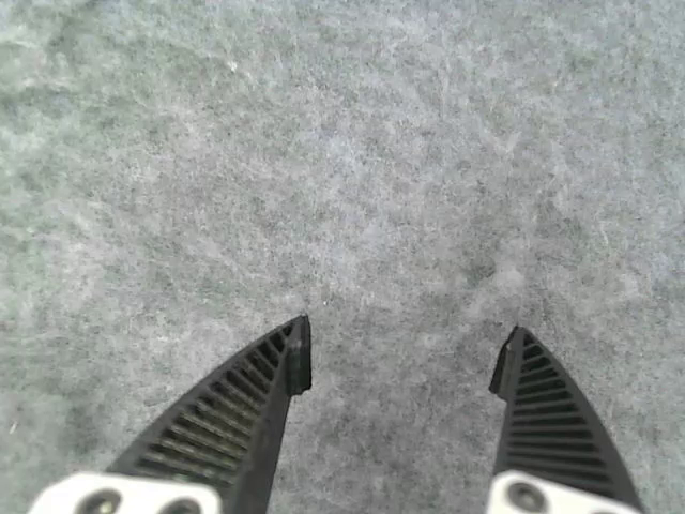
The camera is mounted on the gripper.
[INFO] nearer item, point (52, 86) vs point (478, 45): point (52, 86)
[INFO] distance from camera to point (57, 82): 0.156 metres
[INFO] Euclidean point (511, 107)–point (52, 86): 0.163 metres
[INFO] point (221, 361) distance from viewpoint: 0.146 metres
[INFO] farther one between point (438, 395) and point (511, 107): point (511, 107)
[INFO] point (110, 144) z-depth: 0.156 metres
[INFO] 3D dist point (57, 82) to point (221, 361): 0.104 metres
